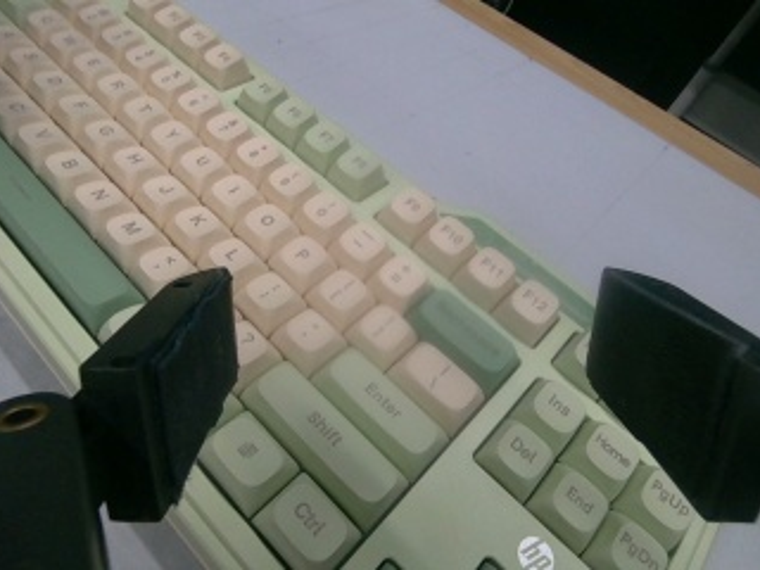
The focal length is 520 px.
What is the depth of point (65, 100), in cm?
19.9
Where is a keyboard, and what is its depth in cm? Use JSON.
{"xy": [119, 162], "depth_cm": 18.5}
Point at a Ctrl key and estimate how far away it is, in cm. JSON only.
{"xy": [307, 528], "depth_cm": 12.5}
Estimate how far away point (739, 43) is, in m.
1.280
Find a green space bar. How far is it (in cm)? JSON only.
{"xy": [70, 260], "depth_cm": 15.8}
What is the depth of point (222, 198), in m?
0.185
